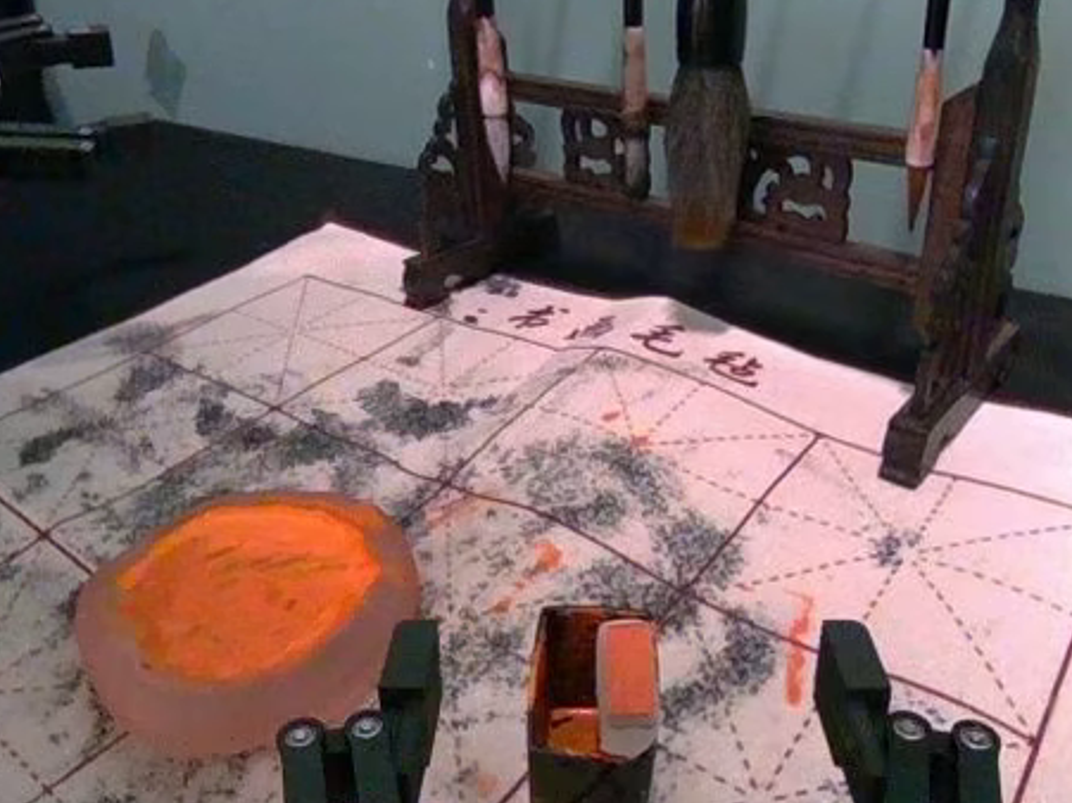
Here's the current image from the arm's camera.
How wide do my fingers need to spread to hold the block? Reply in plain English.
Measured across, the block comes to 1.2 centimetres.

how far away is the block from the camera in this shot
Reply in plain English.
The estimated depth of the block from the camera is 18.0 centimetres.

